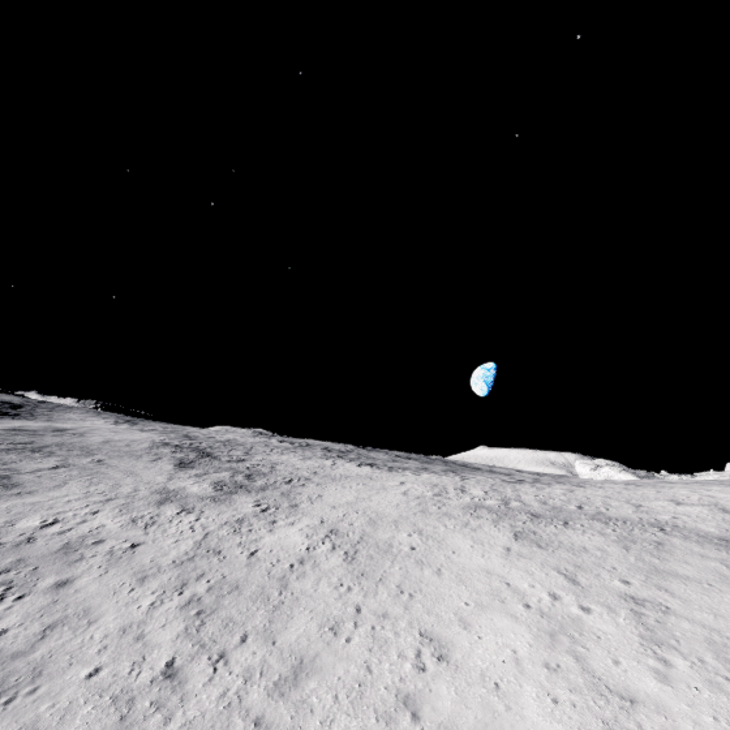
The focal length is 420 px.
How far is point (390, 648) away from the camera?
953 cm

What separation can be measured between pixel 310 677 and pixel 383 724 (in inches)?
78.2

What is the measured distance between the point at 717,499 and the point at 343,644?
21.1 meters

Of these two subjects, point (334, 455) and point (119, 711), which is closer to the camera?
point (119, 711)

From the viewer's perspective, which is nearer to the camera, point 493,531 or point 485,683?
point 485,683

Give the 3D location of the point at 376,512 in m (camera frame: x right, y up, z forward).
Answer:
(0.60, -7.75, 21.24)

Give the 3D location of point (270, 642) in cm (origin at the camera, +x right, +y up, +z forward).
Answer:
(-228, -678, 995)

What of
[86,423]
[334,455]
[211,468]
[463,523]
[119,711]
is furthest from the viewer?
[86,423]

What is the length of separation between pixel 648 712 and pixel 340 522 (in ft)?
45.7

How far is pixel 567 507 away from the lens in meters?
21.2

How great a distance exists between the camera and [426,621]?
10593 millimetres

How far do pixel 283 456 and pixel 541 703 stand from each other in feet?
139

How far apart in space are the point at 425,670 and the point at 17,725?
7.76 meters

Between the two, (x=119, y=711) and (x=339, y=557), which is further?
(x=339, y=557)

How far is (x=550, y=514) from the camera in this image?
65.2ft

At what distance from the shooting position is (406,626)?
10.4m

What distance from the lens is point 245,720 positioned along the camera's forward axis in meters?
7.59

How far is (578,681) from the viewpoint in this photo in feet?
26.4

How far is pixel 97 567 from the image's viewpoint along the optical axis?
1394 cm

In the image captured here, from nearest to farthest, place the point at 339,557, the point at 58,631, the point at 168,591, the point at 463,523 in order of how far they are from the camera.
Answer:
the point at 58,631 < the point at 168,591 < the point at 339,557 < the point at 463,523

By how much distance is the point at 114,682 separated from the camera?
8.67 m

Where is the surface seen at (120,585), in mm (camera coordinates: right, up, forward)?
(-7486, -6860, 12755)

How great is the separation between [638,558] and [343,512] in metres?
12.8
